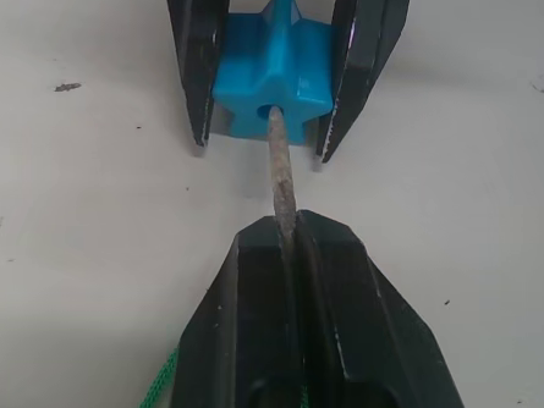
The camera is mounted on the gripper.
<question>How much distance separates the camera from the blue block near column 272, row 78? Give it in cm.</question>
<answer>Its depth is about 11.8 cm.</answer>
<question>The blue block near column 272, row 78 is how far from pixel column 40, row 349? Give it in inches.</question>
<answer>approx 3.3 in</answer>
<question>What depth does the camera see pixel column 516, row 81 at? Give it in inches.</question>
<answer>Maybe 6.6 in.</answer>
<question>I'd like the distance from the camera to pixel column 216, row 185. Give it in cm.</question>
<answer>Looks like 13.2 cm.</answer>
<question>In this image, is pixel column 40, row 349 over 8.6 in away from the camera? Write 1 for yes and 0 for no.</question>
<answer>0</answer>
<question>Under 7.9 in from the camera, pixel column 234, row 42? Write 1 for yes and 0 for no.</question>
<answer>1</answer>
